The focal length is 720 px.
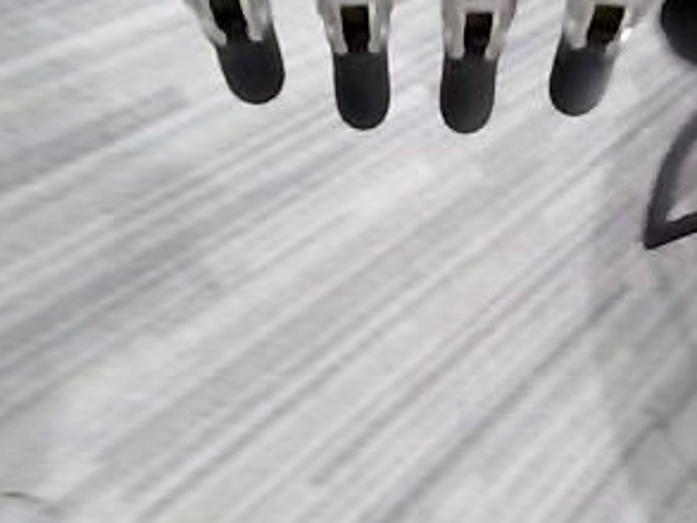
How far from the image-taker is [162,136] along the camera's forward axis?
0.60m

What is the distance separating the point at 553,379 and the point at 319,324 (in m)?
0.24

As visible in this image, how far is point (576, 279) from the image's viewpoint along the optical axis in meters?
0.72

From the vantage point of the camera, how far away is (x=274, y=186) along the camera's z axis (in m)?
0.63

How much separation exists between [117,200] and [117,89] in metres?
0.09

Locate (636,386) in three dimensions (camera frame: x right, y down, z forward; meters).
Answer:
(0.297, 0.129, 0.707)

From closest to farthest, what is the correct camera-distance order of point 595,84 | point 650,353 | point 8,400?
point 595,84
point 8,400
point 650,353

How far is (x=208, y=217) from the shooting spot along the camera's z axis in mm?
597

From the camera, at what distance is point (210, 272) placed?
587 mm

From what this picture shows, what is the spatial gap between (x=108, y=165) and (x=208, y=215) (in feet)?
0.27

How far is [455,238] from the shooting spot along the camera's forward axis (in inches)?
26.95

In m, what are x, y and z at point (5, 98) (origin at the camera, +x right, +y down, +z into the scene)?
(-0.247, -0.118, 0.568)

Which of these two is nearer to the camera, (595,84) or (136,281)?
(595,84)

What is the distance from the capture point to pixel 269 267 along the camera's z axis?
606 mm

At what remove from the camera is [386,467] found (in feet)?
1.96

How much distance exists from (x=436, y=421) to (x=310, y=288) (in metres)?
0.16

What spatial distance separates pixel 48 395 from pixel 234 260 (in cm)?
16.5

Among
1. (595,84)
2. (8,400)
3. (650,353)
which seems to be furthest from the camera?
(650,353)

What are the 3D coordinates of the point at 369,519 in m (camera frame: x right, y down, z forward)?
(0.018, 0.210, 0.580)

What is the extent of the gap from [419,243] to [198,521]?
0.991 feet

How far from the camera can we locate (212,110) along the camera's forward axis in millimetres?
624

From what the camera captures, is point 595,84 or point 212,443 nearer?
point 595,84
